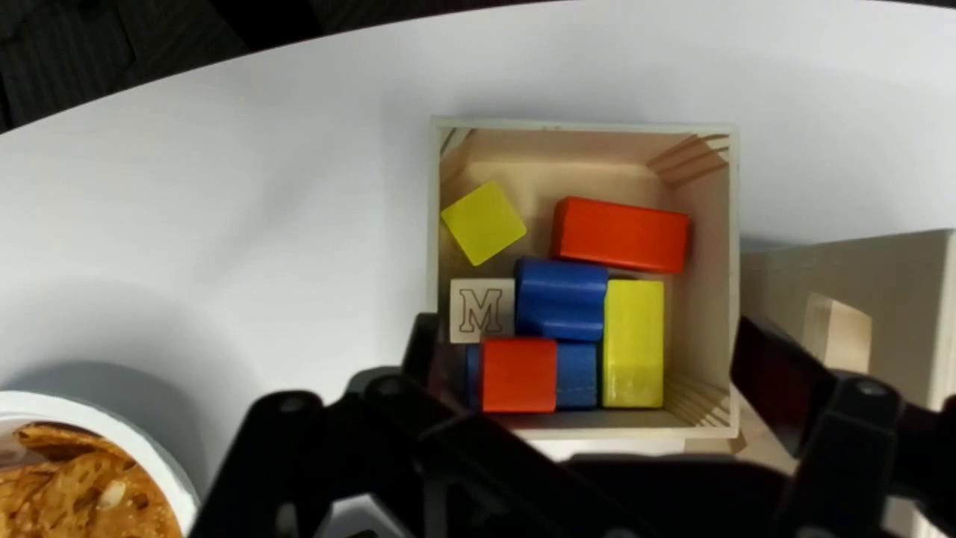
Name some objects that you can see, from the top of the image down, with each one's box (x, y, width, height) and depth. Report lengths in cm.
square wooden box: [429, 118, 310, 321]; 26.2 cm
yellow block: [441, 182, 86, 84]; 26.2 cm
red block: [551, 197, 138, 76]; 26.1 cm
square wooden box: [742, 230, 214, 308]; 17.2 cm
blue block: [515, 258, 94, 83]; 25.7 cm
yellow block: [603, 279, 61, 128]; 25.9 cm
wooden letter block: [449, 279, 66, 65]; 25.9 cm
red block: [481, 338, 76, 75]; 23.3 cm
blue block: [556, 342, 42, 67]; 25.4 cm
blue block: [465, 344, 16, 67]; 24.6 cm
white food container: [0, 391, 199, 145]; 21.3 cm

